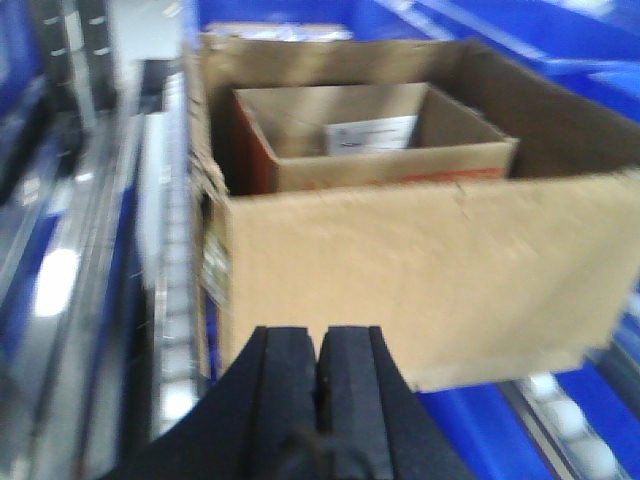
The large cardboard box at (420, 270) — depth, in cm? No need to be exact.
about 30 cm
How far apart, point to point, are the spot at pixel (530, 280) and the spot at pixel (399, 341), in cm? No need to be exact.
about 9 cm
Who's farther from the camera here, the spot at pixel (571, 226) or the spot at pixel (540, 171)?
the spot at pixel (540, 171)
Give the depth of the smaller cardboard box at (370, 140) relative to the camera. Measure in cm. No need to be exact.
about 50 cm
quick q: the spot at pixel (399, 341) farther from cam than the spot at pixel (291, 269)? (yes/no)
yes
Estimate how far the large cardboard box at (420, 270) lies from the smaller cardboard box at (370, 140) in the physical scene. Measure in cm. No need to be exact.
about 23 cm
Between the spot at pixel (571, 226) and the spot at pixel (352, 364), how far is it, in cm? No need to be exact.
about 27 cm
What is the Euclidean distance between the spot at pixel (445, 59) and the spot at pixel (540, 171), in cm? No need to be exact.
about 17 cm
